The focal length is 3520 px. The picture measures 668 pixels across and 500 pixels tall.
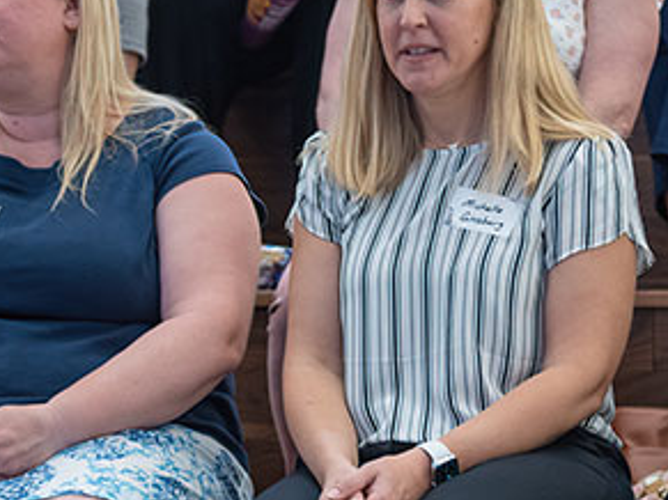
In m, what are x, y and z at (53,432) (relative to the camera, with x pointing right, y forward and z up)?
(-0.34, 4.30, -0.22)

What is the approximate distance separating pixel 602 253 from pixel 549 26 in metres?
0.83

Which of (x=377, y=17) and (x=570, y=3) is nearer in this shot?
(x=377, y=17)

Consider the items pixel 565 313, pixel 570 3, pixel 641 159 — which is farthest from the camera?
pixel 641 159

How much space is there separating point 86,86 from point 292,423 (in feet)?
2.29

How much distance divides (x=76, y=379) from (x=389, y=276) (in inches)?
16.7

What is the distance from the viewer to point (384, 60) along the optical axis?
15.2ft

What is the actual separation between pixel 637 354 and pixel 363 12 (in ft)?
3.87

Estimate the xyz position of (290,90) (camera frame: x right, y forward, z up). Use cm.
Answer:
(-9, 711, 32)

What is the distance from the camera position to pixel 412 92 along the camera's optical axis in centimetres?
461

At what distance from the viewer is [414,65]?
4471mm

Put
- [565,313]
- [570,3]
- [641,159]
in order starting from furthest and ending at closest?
[641,159]
[570,3]
[565,313]

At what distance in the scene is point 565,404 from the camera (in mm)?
4221

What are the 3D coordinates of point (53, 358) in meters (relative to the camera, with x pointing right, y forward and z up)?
(-0.36, 4.50, -0.14)

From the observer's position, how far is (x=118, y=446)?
441cm

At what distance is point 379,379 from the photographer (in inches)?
173

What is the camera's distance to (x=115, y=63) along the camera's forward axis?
4.97 meters

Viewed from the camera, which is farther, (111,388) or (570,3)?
(570,3)

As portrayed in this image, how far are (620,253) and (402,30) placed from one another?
41cm

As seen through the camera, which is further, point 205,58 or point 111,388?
point 205,58

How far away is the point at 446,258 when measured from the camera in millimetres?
4392

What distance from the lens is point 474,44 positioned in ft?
14.7

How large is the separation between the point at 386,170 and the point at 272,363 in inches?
16.8
